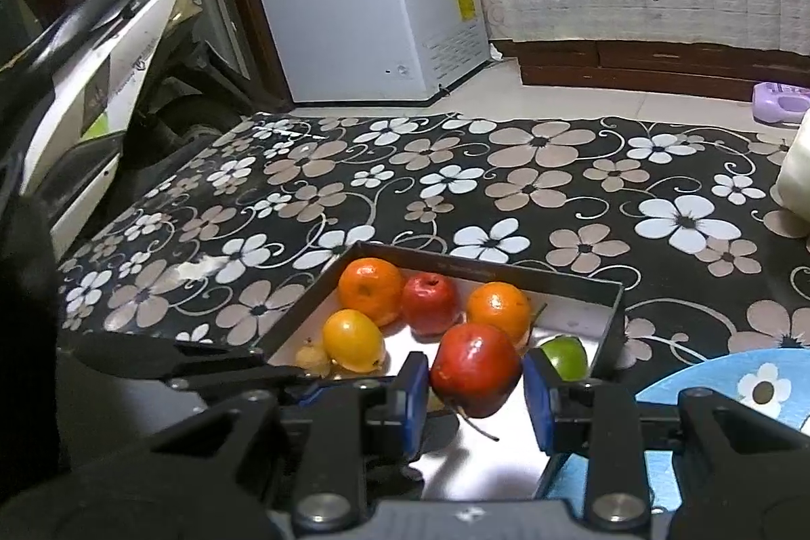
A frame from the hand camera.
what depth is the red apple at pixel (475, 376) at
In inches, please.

That's 5.5 inches.

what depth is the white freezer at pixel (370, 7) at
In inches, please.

That's 68.6 inches.

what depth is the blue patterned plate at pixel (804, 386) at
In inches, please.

That's 7.4 inches.

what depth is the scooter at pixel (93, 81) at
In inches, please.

That's 33.2 inches.

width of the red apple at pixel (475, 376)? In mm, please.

It measures about 26 millimeters.

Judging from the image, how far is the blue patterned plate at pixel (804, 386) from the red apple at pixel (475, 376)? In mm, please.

The distance is about 162 millimeters.

